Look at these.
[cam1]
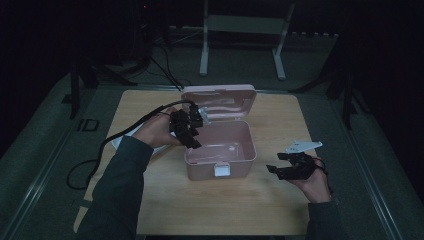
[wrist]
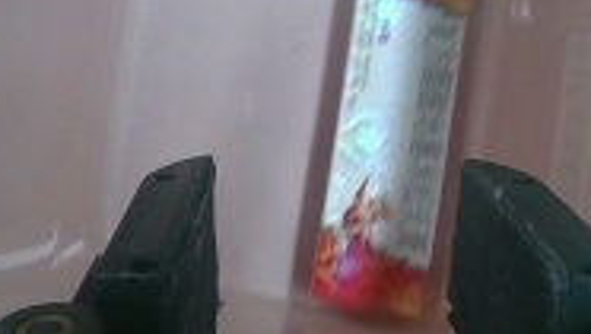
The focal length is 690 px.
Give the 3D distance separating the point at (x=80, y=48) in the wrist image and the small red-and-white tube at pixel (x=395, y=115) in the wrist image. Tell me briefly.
roughly 120 millimetres

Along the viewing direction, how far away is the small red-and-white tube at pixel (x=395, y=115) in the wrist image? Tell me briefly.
I'd estimate 264 millimetres.

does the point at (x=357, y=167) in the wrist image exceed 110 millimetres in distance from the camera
Yes

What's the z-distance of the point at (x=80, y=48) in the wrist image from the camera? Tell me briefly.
256 millimetres, roughly.

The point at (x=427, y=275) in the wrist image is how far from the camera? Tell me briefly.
The point at (x=427, y=275) in the wrist image sits about 261 millimetres away.

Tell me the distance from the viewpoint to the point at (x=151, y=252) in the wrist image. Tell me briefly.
78 millimetres, roughly.

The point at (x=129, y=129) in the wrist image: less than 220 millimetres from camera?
No

